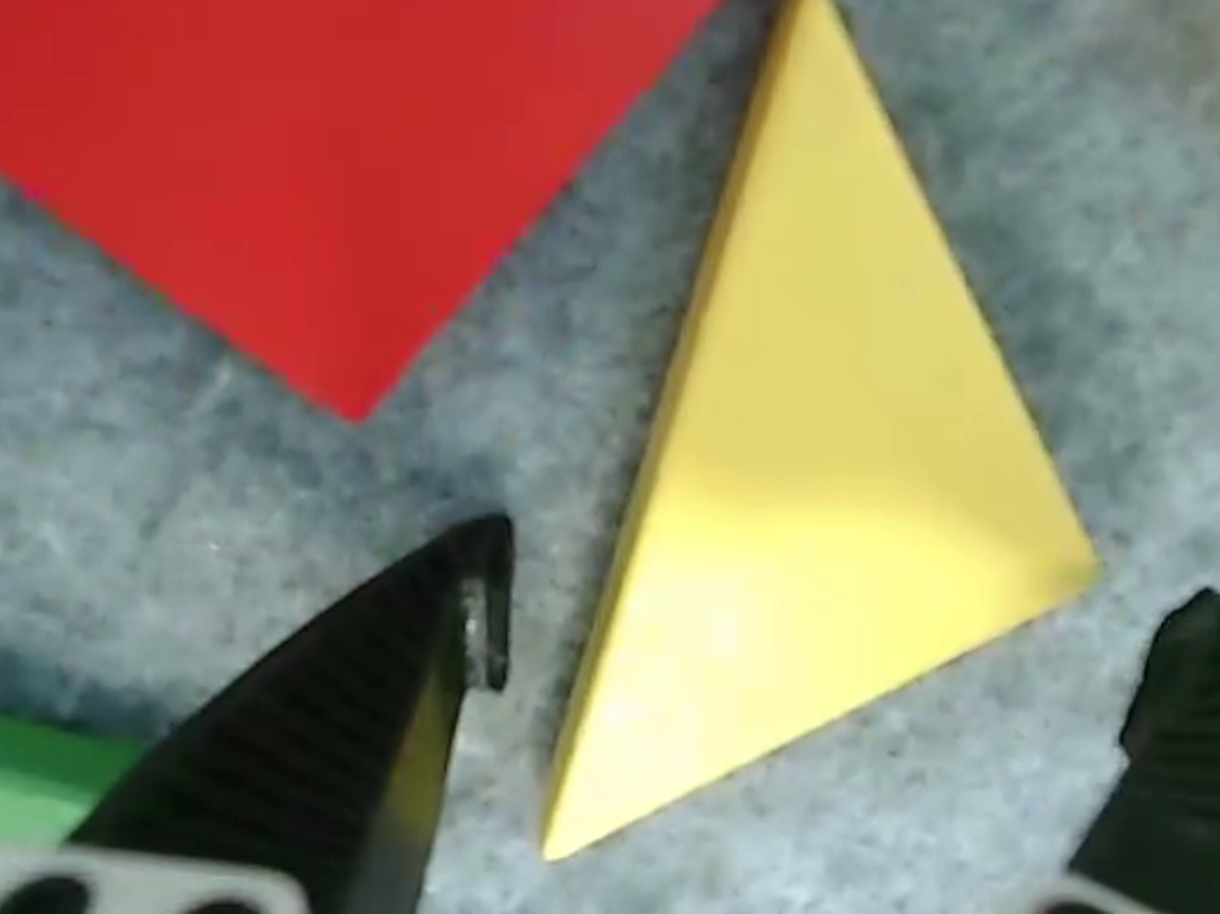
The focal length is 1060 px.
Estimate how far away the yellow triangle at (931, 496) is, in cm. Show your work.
Physical size ~ 4.9 cm
Edges: (656, 414), (1091, 544)
Apparent size = sqrt((1091 - 656)**2 + (544 - 414)**2) = 454 px
Distance from the camera = focal length * physical size / apparent size = 1060 * 4.9 / 454 = 11.4 cm
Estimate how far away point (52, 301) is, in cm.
10.5
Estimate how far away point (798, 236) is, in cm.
9.9
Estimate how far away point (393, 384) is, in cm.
10.2
